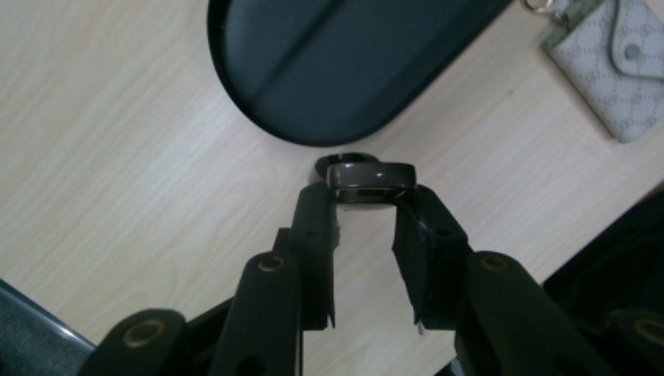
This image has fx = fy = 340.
Prompt: i need the depth for the spot at pixel (342, 18)
(in centimetres) Tell me briefly.
Response: Close to 25.0 cm.

Prompt: Estimate how far from the lens the spot at pixel (232, 210) is. (in centimetres) Tell me briefly.
Response: It's about 28.0 cm away.

Prompt: Let me know the depth of the spot at pixel (470, 133). (in centimetres) Tell me briefly.
Response: 27.3 cm from the camera.

Prompt: how far away is the spot at pixel (390, 198) from the camera in this shot
(in centimetres) Tell me briefly.
Response: About 10.1 cm.

Prompt: The spot at pixel (273, 257) closer than 20 cm to the lens?
Response: Yes.

Prompt: Can you tell how far the spot at pixel (54, 68) is from the camera in centimetres? Tell me briefly.
Response: Estimated at 25.1 cm.

Prompt: Camera distance of the spot at pixel (229, 154) in centimetres? Tell me briefly.
Response: It's 27.0 cm away.

